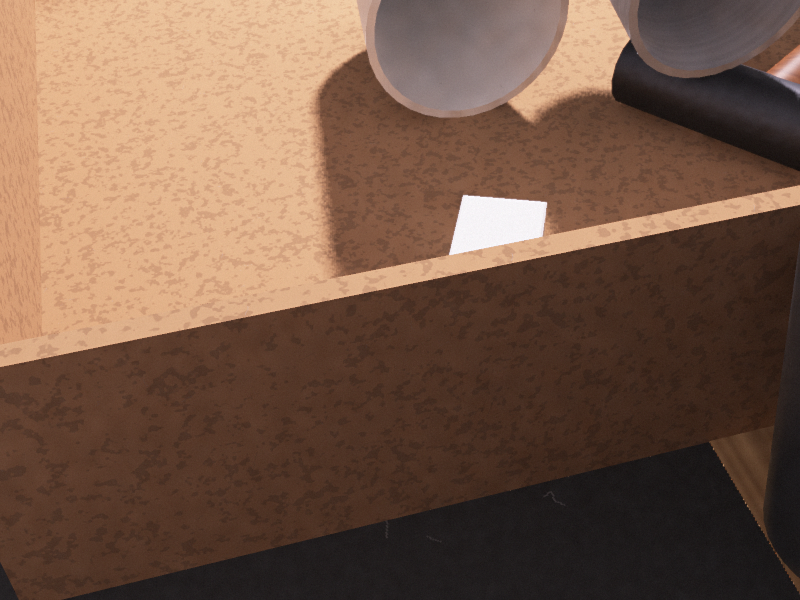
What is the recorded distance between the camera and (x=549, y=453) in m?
0.256

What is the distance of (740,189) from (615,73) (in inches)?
2.50

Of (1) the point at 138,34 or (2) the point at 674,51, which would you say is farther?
(1) the point at 138,34

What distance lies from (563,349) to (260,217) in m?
0.145

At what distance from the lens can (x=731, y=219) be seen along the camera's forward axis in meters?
0.220

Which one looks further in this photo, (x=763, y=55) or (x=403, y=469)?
(x=763, y=55)

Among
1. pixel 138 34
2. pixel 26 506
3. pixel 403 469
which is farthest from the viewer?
pixel 138 34

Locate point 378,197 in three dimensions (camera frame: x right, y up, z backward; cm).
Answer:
(-0.7, 3.5, -35.1)

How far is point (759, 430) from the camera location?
0.897 ft

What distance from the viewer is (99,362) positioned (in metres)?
0.199

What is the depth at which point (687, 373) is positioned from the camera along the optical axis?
25.0 cm

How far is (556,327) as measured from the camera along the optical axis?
227 millimetres

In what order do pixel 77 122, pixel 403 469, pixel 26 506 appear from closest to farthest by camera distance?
pixel 26 506 → pixel 403 469 → pixel 77 122

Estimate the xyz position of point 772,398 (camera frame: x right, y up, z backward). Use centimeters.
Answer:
(9.5, -2.5, -26.6)

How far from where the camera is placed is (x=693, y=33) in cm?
36.3

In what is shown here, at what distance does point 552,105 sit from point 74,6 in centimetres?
22.4

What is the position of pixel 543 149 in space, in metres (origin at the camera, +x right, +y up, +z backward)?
(0.051, 0.053, -0.369)

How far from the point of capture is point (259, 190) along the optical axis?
1.169 feet

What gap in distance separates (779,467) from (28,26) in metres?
0.341

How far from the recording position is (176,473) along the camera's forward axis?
22.5 centimetres

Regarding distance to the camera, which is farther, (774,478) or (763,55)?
(763,55)

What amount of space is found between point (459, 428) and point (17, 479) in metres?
0.096

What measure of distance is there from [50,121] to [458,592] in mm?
251
